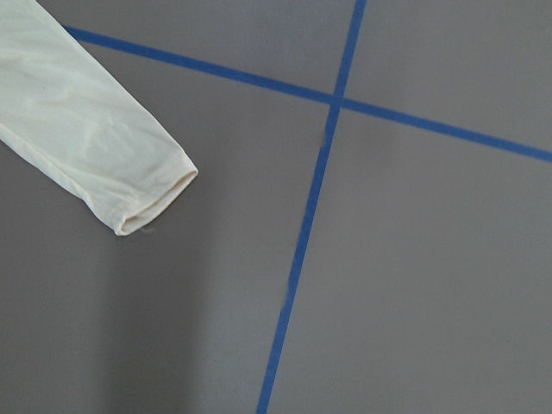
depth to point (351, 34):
38.3 centimeters.
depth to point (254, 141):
38.0 centimeters.
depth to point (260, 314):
38.3 centimeters.
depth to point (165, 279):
37.9 centimeters.
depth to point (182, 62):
37.6 centimeters.
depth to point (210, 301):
38.1 centimeters.
